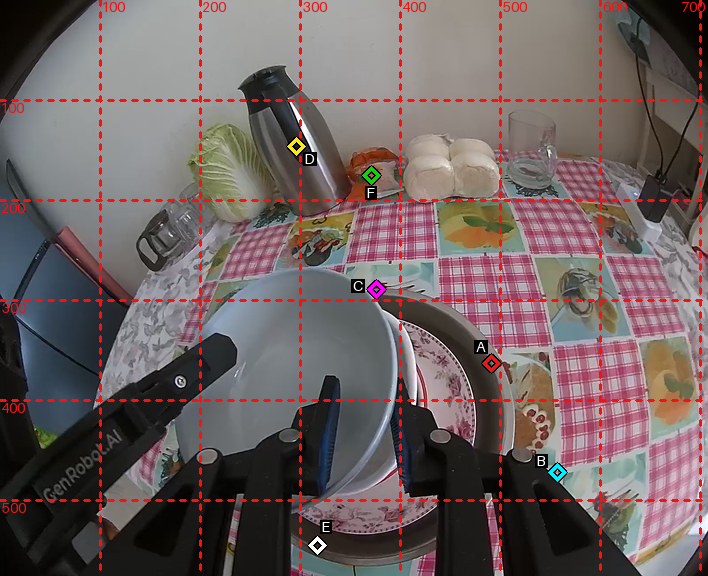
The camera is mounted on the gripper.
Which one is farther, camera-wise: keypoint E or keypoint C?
keypoint C
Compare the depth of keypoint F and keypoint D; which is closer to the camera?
keypoint D
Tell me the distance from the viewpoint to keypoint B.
0.162 m
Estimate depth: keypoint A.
0.182 m
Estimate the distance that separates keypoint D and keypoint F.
0.135 m
